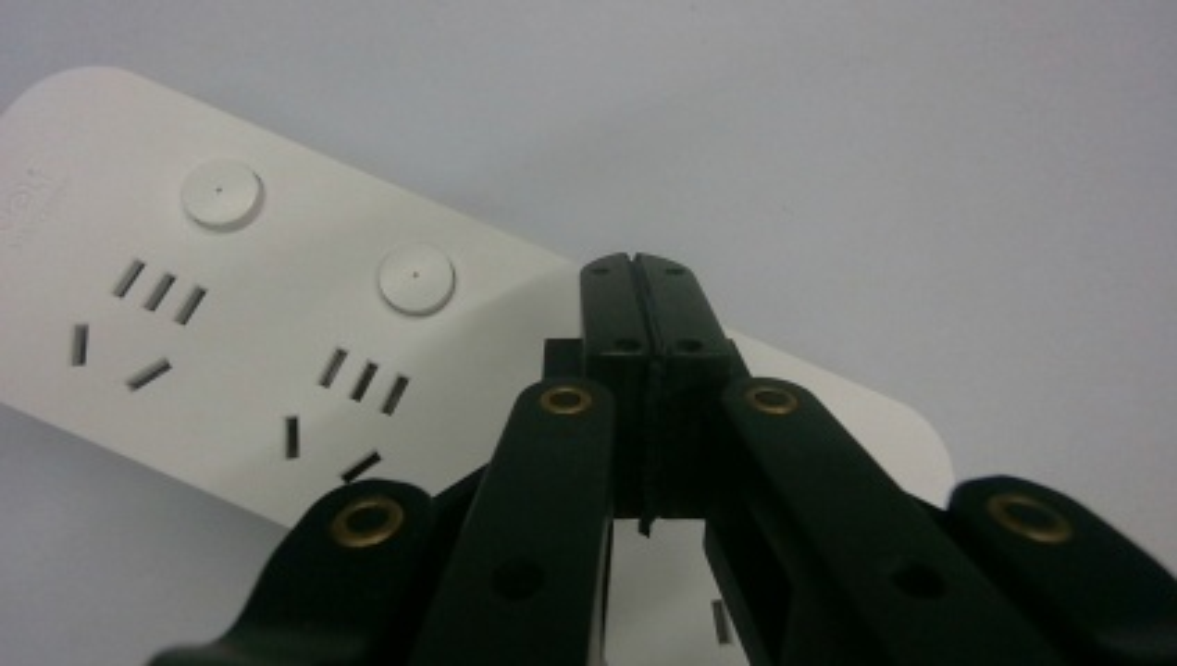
The width of the round button is 0.015 metres.
The estimated distance from the strip at pixel (251,345) to the round button at pixel (417,278) is 0.033 metres.
The estimated depth of the round button from the camera is 0.120 metres.
